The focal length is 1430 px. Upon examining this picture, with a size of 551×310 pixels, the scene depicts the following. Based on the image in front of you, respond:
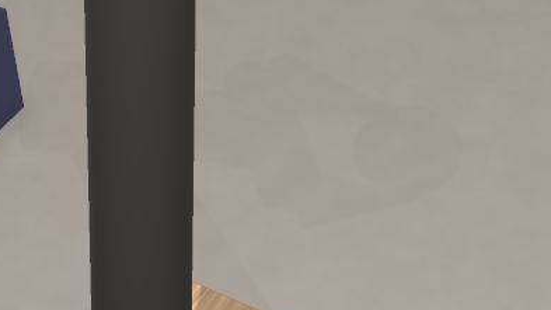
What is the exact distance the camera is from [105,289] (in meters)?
0.617

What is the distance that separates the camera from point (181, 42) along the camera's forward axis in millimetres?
576

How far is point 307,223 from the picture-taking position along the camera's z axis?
213.7 centimetres

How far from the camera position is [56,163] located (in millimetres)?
2242
